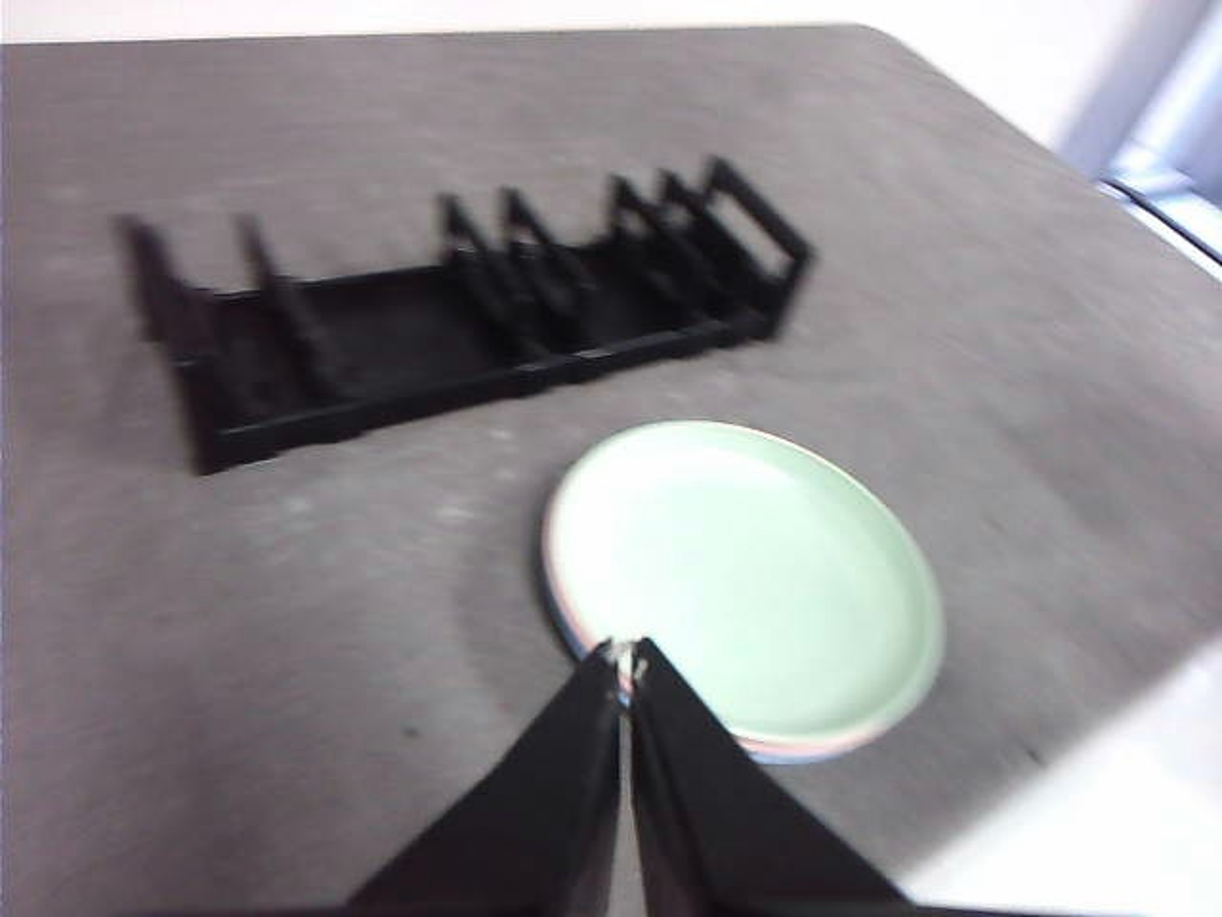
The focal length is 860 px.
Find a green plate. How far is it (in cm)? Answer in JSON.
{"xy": [715, 539], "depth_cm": 49.4}
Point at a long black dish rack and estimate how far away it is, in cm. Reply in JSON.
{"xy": [291, 362], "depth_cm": 50.2}
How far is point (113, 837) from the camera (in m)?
0.334
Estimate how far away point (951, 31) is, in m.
1.250
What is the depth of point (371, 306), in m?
0.554
